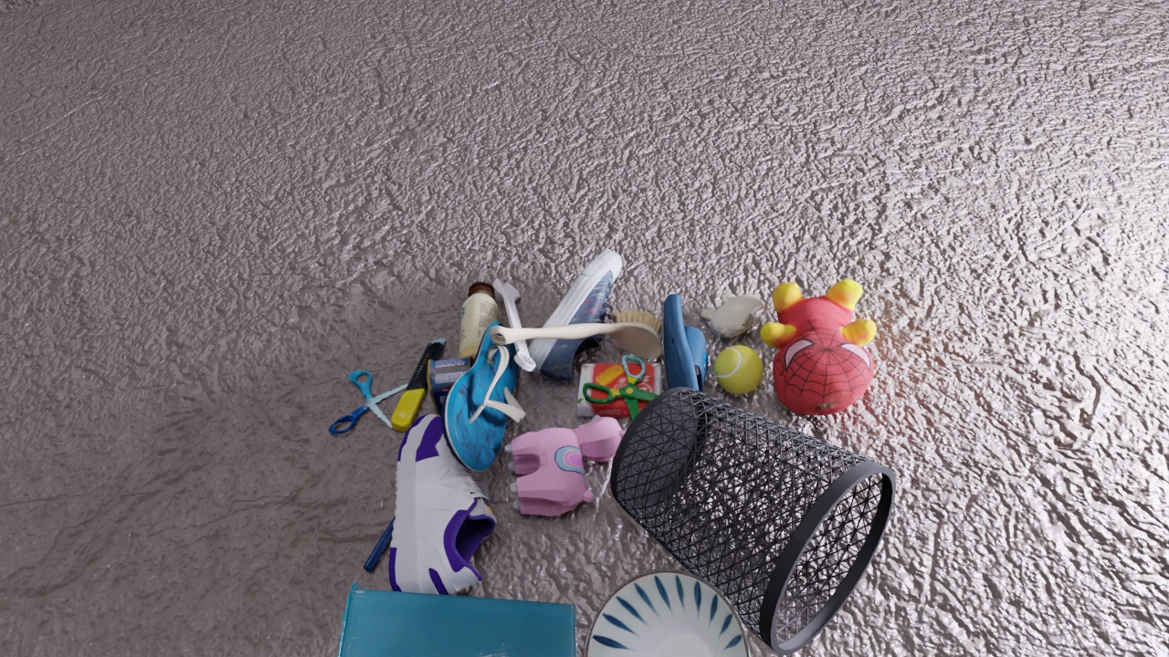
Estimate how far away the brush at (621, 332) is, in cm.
113.3
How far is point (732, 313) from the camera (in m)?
1.17
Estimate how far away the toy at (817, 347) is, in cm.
111.2
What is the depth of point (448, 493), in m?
0.95
